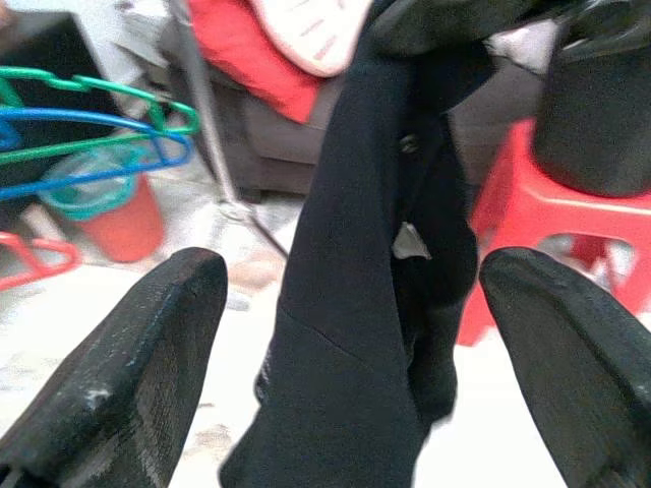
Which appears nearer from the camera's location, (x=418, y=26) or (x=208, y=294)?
(x=208, y=294)

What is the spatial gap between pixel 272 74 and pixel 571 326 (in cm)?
96.2

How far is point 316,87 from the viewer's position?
97.0 cm

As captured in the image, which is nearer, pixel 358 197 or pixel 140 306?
pixel 140 306

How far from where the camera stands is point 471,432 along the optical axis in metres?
0.85

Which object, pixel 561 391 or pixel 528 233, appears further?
pixel 528 233

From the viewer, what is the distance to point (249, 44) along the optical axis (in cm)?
90.7

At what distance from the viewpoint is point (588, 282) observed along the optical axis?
7.7cm

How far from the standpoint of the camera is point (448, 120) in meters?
0.16

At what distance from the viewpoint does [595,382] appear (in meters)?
0.06

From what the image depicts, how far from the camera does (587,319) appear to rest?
0.223ft

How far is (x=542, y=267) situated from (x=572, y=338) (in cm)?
2.0

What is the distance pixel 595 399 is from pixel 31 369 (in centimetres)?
120.9

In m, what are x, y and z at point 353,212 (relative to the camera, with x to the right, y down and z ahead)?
(0.008, -0.011, 0.132)

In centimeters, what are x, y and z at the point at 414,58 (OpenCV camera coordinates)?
(3.3, -7.2, 15.7)

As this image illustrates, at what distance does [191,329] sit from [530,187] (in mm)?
765

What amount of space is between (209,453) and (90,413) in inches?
35.56

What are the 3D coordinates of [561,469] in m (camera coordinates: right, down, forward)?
(0.042, 0.040, 0.074)

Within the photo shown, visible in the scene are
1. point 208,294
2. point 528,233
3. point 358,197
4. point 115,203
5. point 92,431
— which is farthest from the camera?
point 115,203

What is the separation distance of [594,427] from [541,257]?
0.123ft

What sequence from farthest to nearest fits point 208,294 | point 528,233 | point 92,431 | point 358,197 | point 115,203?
point 115,203 > point 528,233 > point 358,197 > point 208,294 > point 92,431

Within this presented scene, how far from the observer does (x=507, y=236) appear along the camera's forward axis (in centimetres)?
78.5

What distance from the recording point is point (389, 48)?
150 mm
